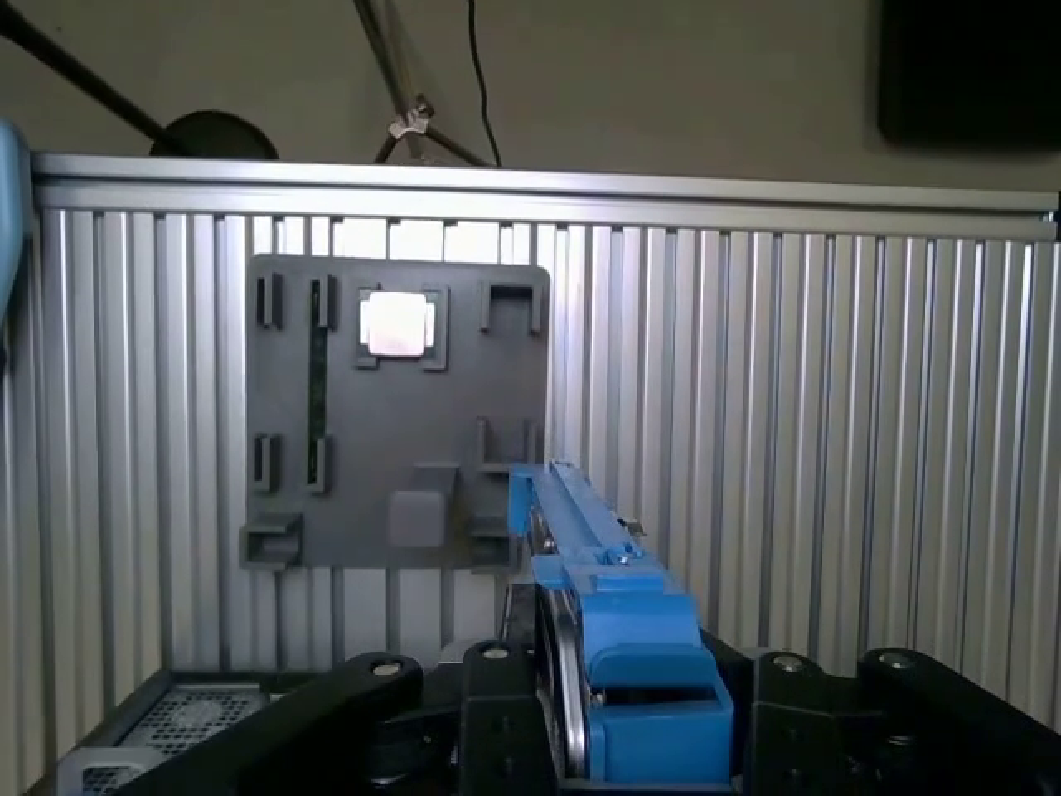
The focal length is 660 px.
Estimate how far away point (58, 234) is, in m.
0.44
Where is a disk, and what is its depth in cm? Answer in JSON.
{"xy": [581, 549], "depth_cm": 16.6}
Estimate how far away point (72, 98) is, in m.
1.22
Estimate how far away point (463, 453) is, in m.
0.46
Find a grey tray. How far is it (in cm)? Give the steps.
Position in the image: (357, 473)
Edges: (390, 569), (398, 261)
Size in pixels = sqrt((398 - 390)^2 + (569 - 261)^2) = 308 px
Real size: about 21.2 cm
Depth = focal length * real size / size in pixels = 660 * 21.2 / 308 = 45.4 cm
